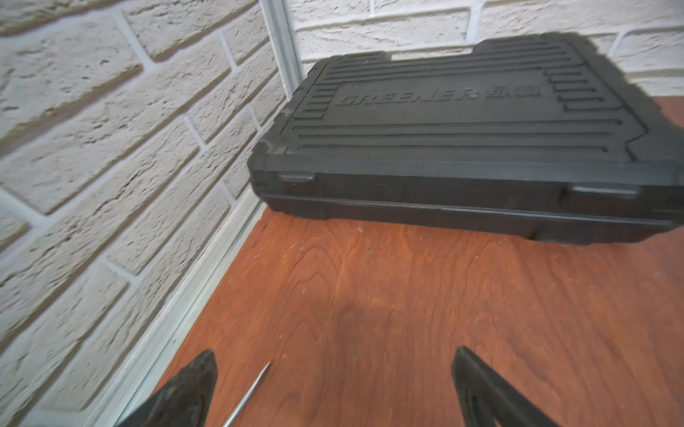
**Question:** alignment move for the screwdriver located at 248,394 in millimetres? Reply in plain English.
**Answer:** Relative to where the gripper currently aims, the screwdriver located at 248,394 lies 69mm left and 108mm down.

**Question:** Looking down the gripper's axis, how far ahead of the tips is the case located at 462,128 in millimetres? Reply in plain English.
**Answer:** The case located at 462,128 lies ahead of the gripper tips, along the gripper axis, by 164mm.

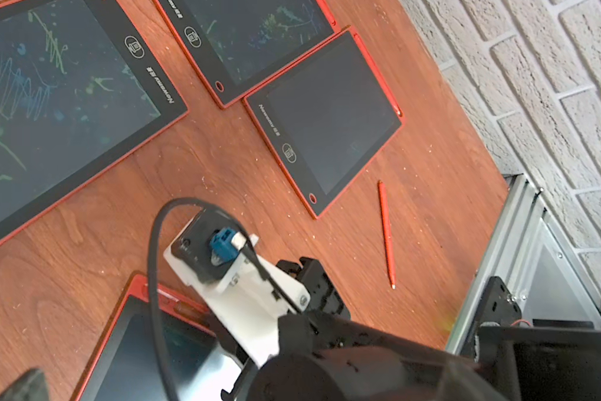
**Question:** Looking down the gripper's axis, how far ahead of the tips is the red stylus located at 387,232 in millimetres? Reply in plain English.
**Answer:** The red stylus located at 387,232 lies ahead of the gripper tips, along the gripper axis, by 306mm.

